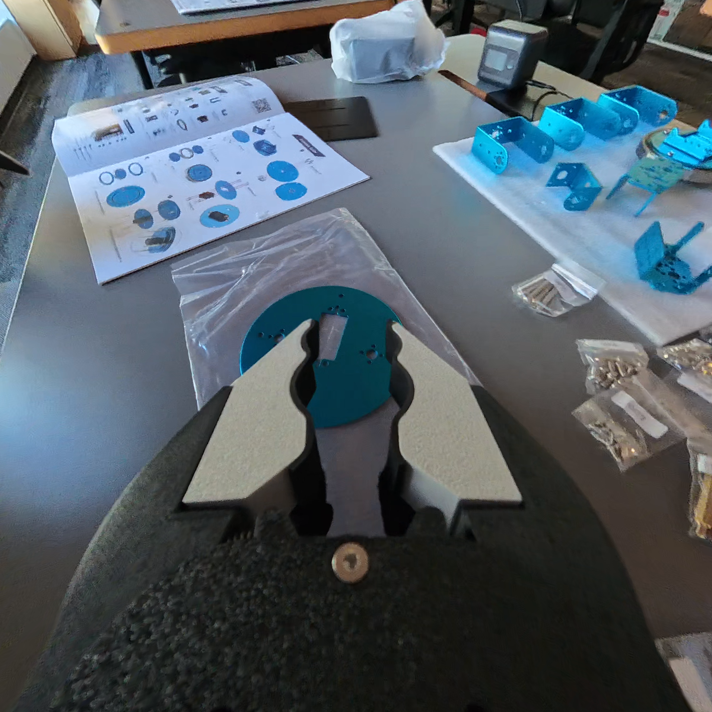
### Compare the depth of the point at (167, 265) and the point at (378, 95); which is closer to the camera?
the point at (167, 265)

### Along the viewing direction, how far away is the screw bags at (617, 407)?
0.185 m

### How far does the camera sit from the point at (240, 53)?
0.804 m

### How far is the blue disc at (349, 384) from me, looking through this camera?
0.201 m

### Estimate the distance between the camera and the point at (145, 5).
0.834 m

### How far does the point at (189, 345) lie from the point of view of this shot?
0.223 m

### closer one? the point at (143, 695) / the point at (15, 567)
the point at (143, 695)

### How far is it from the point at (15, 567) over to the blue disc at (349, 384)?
0.197 m

